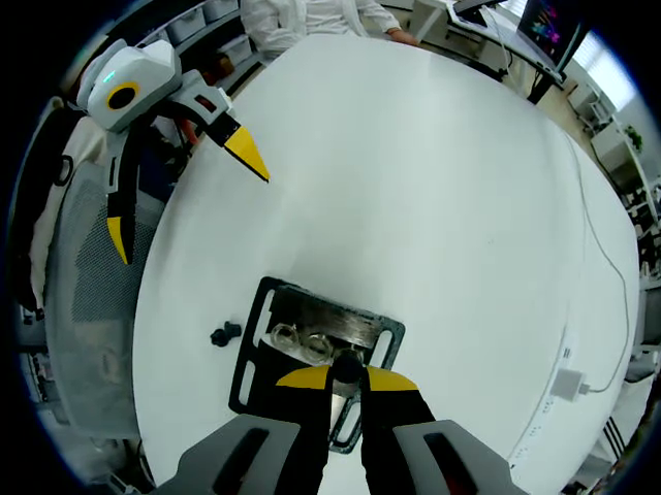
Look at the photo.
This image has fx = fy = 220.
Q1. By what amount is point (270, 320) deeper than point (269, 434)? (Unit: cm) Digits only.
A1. 13.0

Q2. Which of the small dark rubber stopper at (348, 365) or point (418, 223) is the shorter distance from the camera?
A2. small dark rubber stopper at (348, 365)

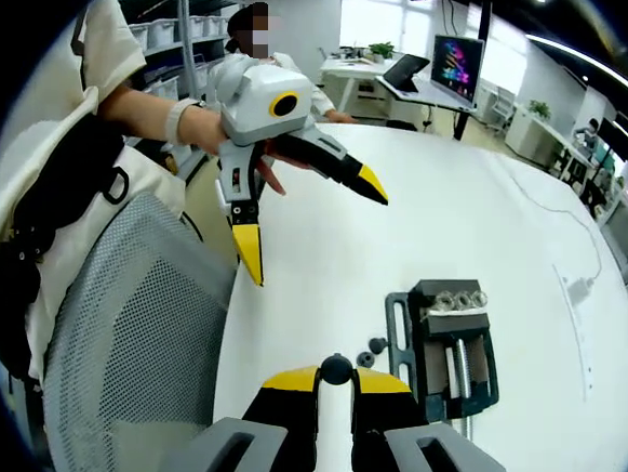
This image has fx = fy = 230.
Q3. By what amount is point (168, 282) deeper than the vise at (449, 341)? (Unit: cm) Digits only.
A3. 2.8

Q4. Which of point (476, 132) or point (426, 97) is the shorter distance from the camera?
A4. point (426, 97)

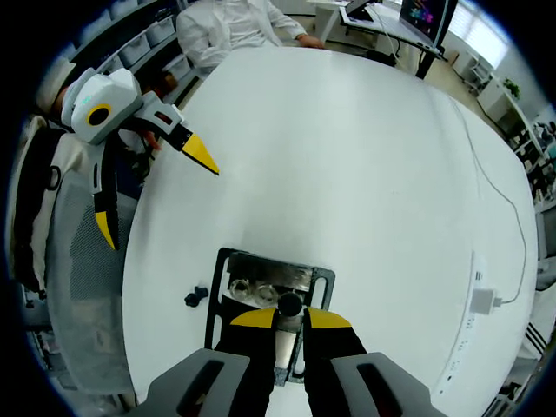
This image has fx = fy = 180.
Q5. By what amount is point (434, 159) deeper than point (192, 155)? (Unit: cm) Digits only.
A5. 7.4

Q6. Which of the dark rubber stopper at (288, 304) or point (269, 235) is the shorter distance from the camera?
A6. dark rubber stopper at (288, 304)

